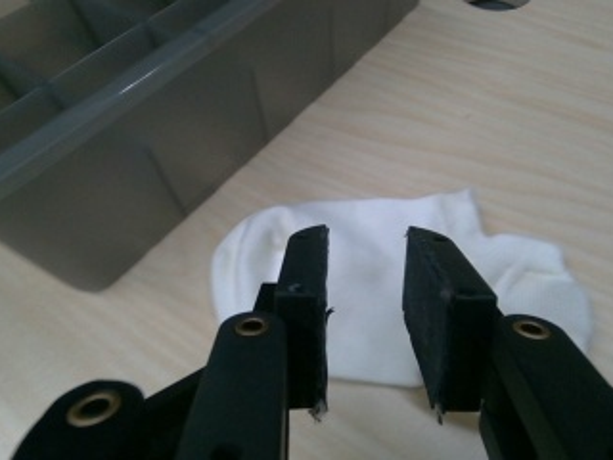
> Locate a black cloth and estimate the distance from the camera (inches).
I'd need a view that shows the black cloth, and this one doesn't.
> Tell me if point column 77, row 413 is beyond 1 inch from the camera. Yes or no?
Yes.
> Need the camera-distance difference: point column 248, row 286 minus the bin located at column 112, row 87. Use a full sentence.
The additional distance from the camera to point column 248, row 286, beyond the bin located at column 112, row 87, is 1.3 inches.
> Give me the range from the camera to the sock located at column 533, row 278. Use a full sentence.
The sock located at column 533, row 278 lies at roughly 6.6 inches from the camera.
> Estimate the camera's range to point column 23, row 420. Use a full sentence.
The camera sees point column 23, row 420 at a depth of 6.3 inches.
